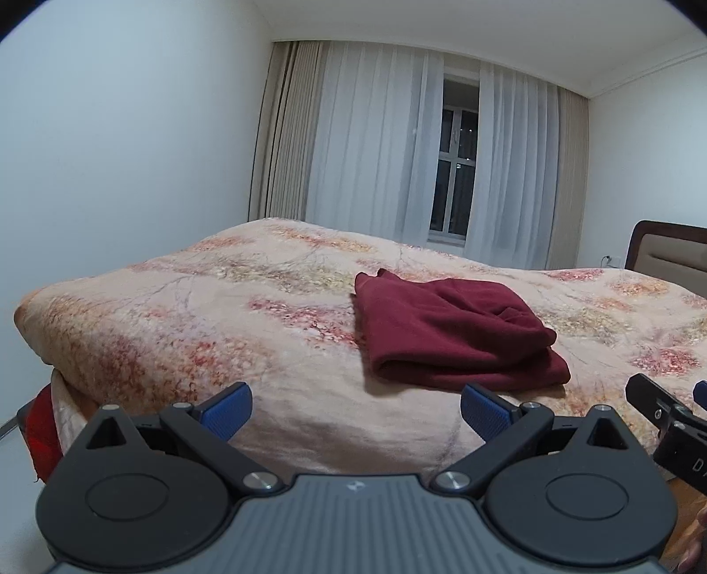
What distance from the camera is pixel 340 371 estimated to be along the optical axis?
266 millimetres

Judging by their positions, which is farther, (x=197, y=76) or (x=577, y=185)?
(x=577, y=185)

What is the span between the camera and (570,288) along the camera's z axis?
33.88 inches

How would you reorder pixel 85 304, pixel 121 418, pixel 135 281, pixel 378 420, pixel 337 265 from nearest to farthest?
pixel 121 418, pixel 378 420, pixel 85 304, pixel 135 281, pixel 337 265

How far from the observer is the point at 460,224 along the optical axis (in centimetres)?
348.8

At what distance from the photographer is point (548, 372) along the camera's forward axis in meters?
0.273

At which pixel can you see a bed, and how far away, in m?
[177,309], 0.317 m

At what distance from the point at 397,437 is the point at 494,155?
10.229 feet

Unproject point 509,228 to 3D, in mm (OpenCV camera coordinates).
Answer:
(1447, -737, 2808)

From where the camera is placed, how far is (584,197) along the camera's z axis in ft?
8.450

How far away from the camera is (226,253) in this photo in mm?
621

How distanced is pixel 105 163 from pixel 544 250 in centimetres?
346.2

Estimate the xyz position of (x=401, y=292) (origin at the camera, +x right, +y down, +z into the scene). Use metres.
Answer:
(0.053, -0.016, 0.384)

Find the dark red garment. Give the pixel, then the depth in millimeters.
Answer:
(451, 336), 307 millimeters

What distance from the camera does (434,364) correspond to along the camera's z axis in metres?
0.278

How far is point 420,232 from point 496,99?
1.583 m

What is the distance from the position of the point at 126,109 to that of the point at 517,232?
3.165 meters

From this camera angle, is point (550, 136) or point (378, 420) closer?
point (378, 420)

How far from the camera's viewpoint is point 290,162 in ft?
9.069
